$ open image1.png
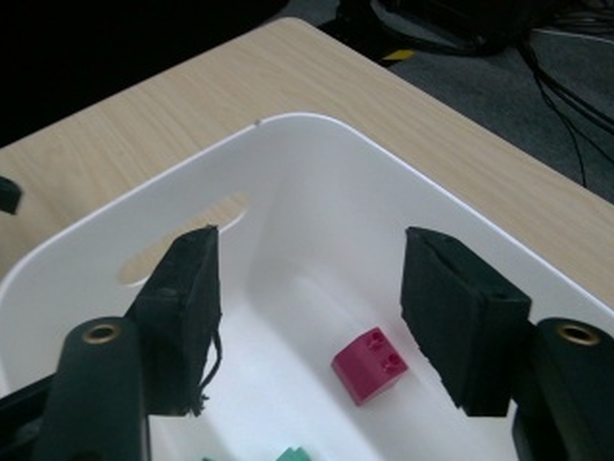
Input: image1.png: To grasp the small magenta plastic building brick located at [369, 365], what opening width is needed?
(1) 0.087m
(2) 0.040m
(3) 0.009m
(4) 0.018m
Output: 2
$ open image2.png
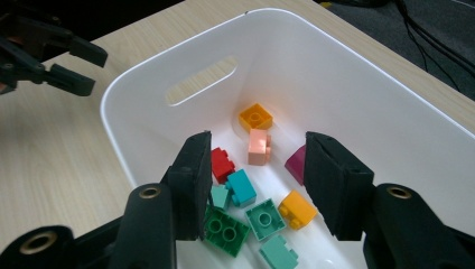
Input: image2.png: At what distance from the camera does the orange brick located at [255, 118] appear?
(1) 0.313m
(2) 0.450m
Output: 1
